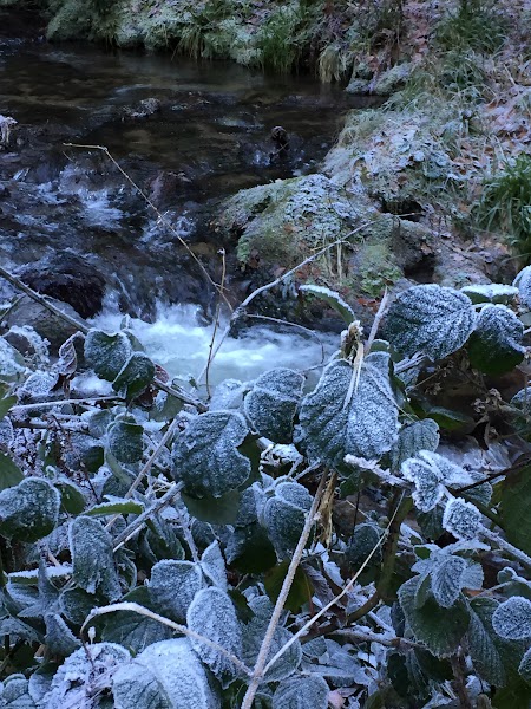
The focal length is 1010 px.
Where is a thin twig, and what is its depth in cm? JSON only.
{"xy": [169, 624], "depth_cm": 57.3}
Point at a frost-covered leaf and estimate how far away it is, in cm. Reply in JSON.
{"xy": [349, 416], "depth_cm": 58.7}
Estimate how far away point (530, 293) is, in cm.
64.1
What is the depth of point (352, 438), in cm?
58.4
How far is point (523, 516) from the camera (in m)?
0.660
